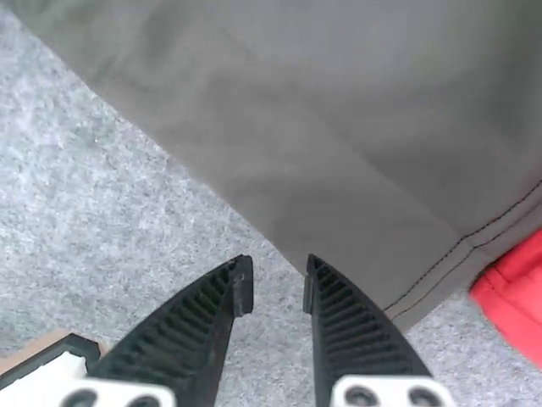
> Let me check the distance from the red shirt near x=513, y=297 to the grey tabletop near x=93, y=221.
7.0 in
> depth of the grey tabletop near x=93, y=221
6.3 in
> Work out how far the red shirt near x=513, y=297 is from the camera's viewpoint.
6.3 in
> From the camera, how far is point x=151, y=32?
5.3 in
> Tell me the distance from the viewpoint to point x=392, y=293.
7.0 in
> What's the camera's distance to point x=94, y=197?
6.1 in
